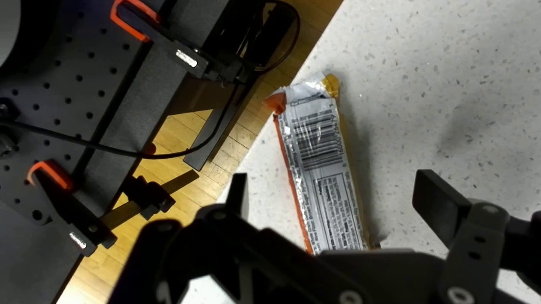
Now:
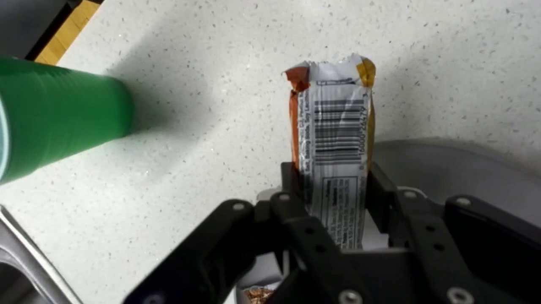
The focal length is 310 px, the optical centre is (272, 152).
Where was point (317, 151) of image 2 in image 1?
moved
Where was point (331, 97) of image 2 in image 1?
moved
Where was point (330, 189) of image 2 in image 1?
moved
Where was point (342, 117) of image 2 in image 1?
moved
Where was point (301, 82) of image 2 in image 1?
moved
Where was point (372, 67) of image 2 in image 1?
moved
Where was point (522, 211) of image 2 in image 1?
out of view
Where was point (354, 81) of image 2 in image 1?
moved
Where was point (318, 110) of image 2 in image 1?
moved
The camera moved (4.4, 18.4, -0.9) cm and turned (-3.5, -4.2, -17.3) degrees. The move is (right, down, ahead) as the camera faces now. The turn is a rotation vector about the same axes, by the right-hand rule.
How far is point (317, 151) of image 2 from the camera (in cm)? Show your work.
In image 1: it moved, so can't triangulate
Depth ≈ 15.4 cm
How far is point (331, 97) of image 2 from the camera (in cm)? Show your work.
In image 1: it moved, so can't triangulate
Depth ≈ 15.0 cm
